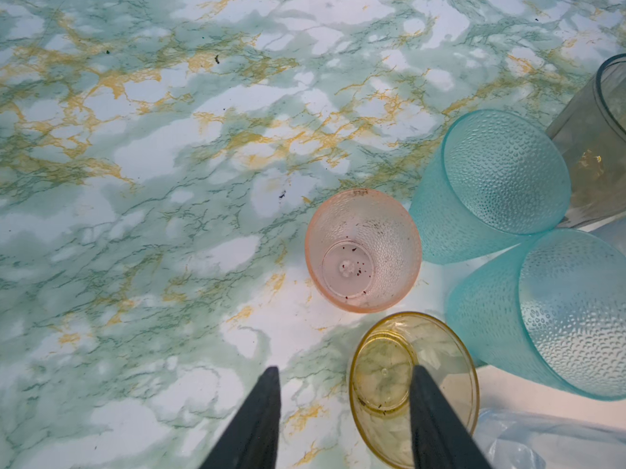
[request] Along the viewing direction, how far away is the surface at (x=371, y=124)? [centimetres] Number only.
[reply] 31.2
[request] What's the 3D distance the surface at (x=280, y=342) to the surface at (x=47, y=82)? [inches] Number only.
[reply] 12.2
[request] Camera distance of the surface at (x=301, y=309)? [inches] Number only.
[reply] 10.4
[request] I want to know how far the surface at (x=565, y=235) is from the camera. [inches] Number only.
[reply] 6.5
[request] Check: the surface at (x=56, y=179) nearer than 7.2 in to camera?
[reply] Nope
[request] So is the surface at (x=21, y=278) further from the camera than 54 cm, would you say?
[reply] Nope
